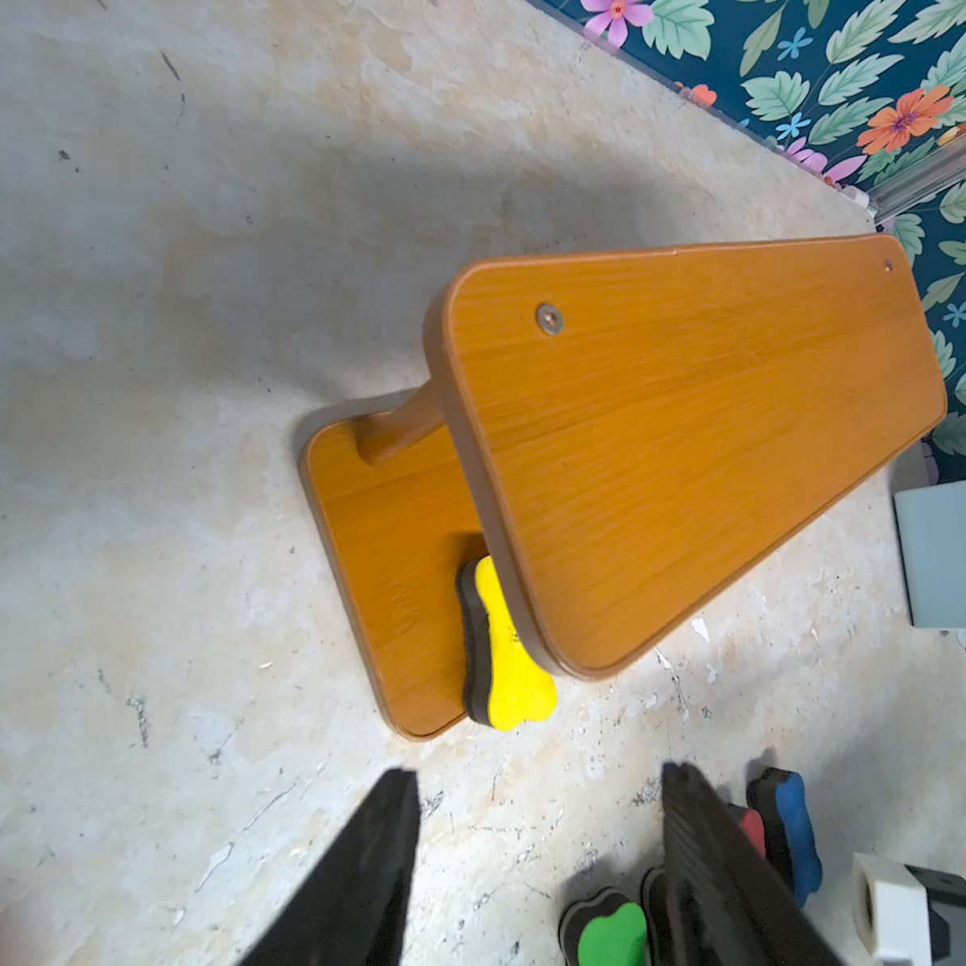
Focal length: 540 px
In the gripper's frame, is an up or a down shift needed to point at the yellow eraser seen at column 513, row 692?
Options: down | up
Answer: down
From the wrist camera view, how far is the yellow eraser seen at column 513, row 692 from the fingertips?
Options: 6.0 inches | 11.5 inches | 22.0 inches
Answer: 6.0 inches
